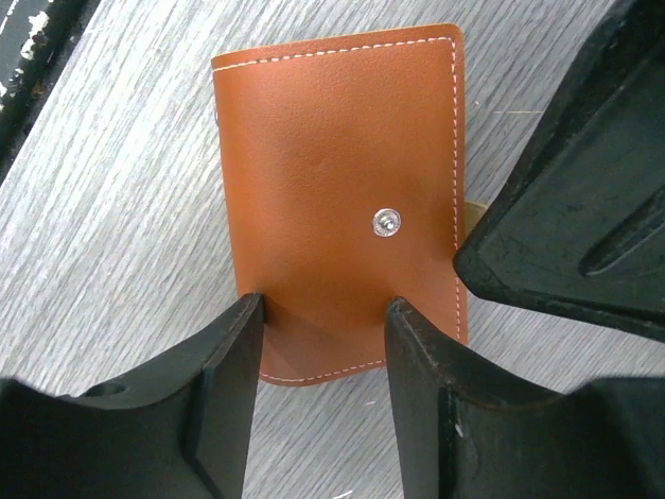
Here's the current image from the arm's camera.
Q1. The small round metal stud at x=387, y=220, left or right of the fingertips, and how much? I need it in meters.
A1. Right 0.020 m.

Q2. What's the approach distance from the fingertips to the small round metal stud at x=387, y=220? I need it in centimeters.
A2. 1.2 cm.

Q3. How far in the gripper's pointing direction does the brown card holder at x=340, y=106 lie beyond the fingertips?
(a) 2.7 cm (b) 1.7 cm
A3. (a)

